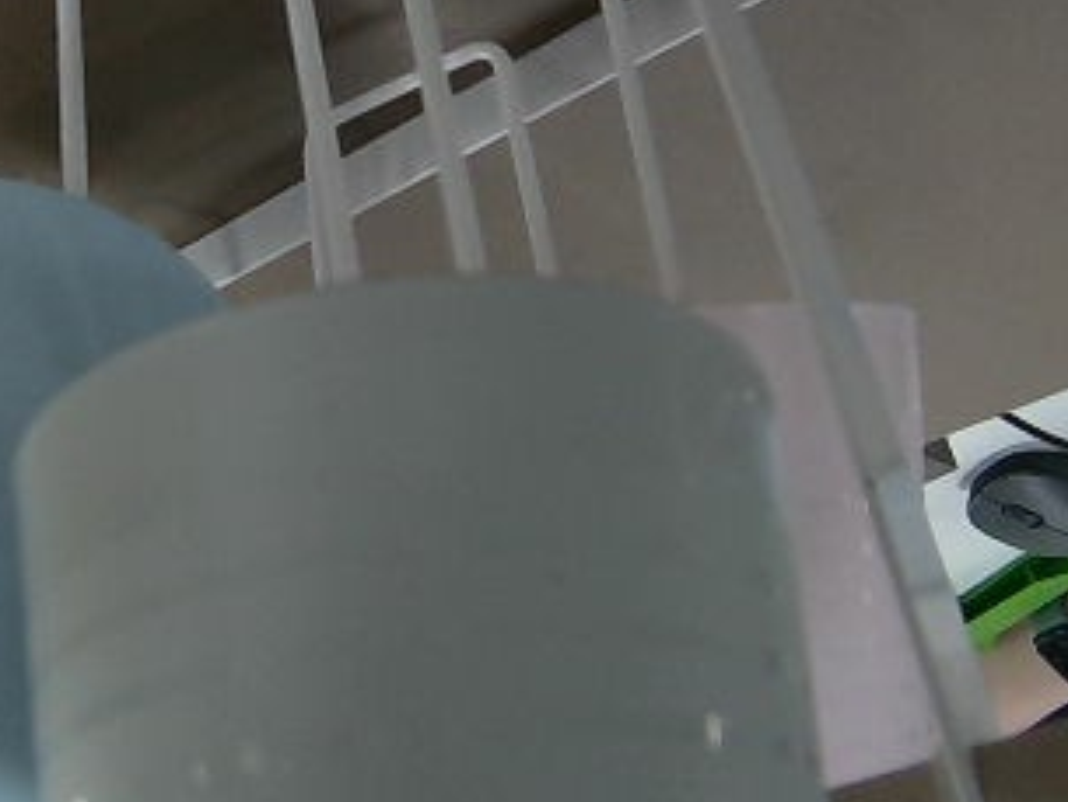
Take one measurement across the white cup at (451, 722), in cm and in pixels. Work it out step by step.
Physical size ≈ 5.2 cm
Endpoints: (44, 758), (808, 691)
Size in the image = √((808 − 44)² + (758 − 691)²) = 767 px
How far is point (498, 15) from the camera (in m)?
0.311
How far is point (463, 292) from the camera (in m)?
0.104
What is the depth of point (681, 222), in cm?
38.5
